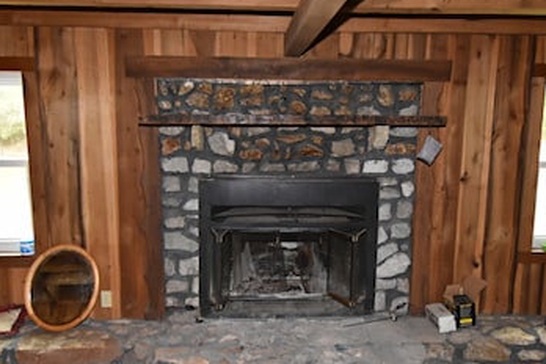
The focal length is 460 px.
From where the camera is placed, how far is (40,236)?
296 centimetres

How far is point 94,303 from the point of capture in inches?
118

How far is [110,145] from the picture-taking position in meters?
2.93

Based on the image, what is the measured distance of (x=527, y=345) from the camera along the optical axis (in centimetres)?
287

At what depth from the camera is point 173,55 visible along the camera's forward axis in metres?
2.86

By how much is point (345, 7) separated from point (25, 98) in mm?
2012

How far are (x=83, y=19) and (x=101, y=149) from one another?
782 mm

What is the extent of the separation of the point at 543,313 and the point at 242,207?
226 cm

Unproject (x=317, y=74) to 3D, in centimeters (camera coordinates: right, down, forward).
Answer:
(28, -67, 289)

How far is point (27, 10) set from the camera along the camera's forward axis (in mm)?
2748

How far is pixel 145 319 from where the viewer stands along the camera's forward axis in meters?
3.05

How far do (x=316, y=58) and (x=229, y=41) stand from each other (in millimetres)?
549

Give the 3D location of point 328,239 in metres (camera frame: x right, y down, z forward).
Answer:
(0.39, 0.40, 3.17)

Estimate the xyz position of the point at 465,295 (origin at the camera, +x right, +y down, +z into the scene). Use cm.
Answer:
(131, 78, 308)

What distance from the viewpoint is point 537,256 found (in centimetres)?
315

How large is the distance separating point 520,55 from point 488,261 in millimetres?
1381

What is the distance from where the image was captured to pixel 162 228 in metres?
3.00

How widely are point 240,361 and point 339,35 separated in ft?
6.76
